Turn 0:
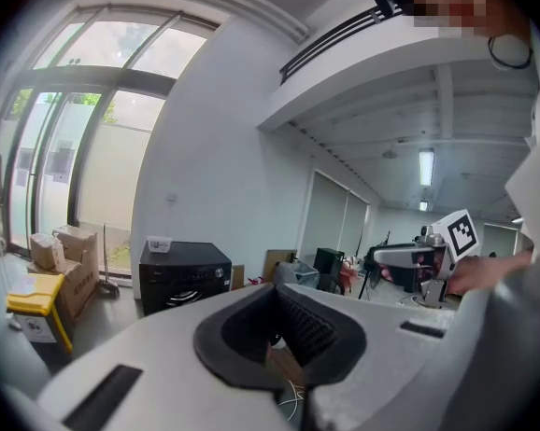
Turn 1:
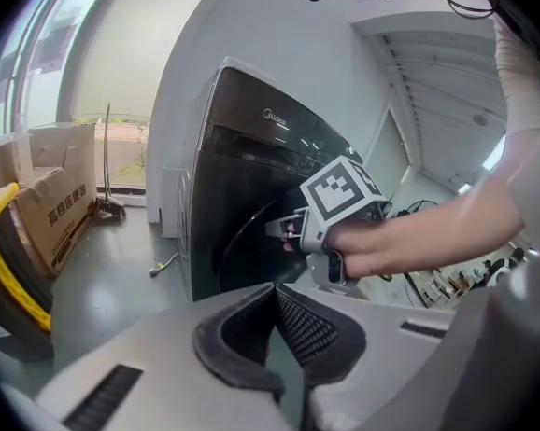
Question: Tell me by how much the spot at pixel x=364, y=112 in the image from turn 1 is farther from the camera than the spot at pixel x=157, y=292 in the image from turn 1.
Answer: 0.72 metres

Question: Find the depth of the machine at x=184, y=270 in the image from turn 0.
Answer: 0.75 metres

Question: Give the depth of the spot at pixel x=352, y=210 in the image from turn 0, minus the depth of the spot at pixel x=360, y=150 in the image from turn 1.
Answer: 2.20 metres

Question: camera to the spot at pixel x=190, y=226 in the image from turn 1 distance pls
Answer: 0.25 metres

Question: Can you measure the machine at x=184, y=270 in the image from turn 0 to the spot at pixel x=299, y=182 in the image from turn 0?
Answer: 2.04 metres

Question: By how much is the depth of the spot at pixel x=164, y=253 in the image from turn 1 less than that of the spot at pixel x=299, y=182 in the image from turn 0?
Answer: 1.53 metres

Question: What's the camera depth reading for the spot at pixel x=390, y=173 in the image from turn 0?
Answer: 2.45 metres

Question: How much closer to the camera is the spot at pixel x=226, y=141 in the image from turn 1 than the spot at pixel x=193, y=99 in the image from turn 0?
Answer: 1.04 metres

